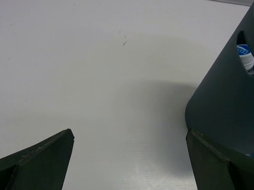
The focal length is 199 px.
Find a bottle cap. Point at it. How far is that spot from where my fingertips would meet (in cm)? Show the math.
Where the fingertips would meet: pixel (129, 133), depth ≈ 14.9 cm
Bottle cap: pixel (245, 58), depth ≈ 23.2 cm
Forward = object depth − fingertip depth = 23.2 − 14.9 = 8.3 cm
Right of the fingertips ≈ 13.3 cm
Down from the fingertips ≈ -7.8 cm
Total distance = √(forward² + right² + down²) = √(8.3² + 13.3² + (-7.8)²) = 17.5 cm
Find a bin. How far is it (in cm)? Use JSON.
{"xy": [248, 93], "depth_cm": 22.9}
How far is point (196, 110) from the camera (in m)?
0.359
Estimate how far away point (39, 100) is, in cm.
37.6
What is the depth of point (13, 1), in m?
0.481
